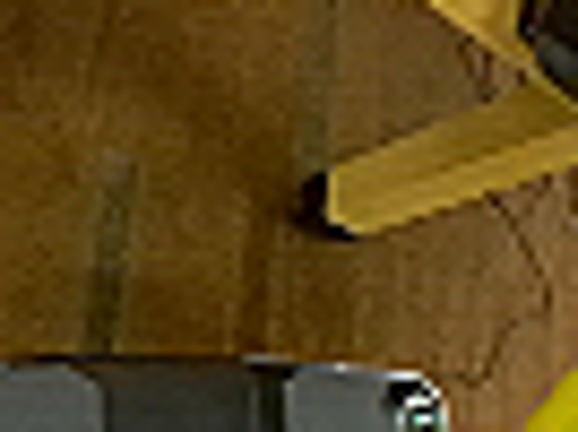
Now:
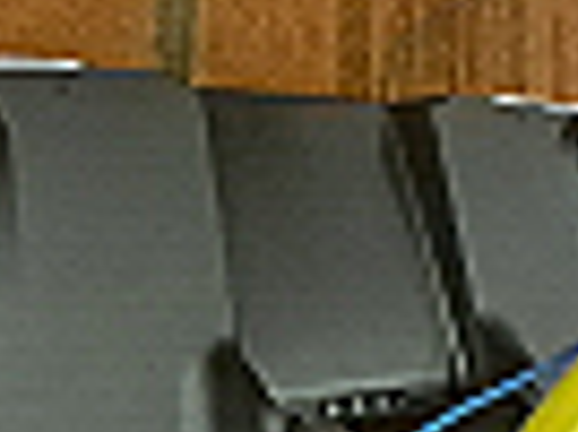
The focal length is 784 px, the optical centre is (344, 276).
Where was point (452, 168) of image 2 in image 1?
[294, 431]
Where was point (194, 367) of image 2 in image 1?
out of view
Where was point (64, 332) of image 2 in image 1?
out of view
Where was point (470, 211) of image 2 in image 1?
out of view
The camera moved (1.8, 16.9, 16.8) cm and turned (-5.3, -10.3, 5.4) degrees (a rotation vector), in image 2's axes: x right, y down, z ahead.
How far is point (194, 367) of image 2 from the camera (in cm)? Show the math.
Match in image 1: out of view, so can't triangulate
Depth ≈ 46.5 cm
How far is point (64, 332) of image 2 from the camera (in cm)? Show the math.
Match in image 1: out of view, so can't triangulate
Depth ≈ 44.5 cm
